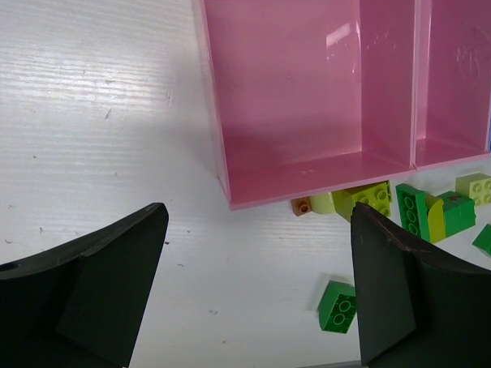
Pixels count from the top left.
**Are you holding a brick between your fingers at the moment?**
No, nothing is held.

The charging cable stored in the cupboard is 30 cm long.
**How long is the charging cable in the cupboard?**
30 cm

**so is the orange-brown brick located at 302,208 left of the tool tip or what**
no

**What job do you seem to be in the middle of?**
Probably picking up or sorting toy bricks.

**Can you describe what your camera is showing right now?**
I'm looking down at a pale, speckled surface with a pink divided container at the top. Several green and yellow-green toy bricks, plus a small brownish one, lie near the container's lower edge, and one green brick sits apart from them. Two dark gripper fingers show at the bottom corners.

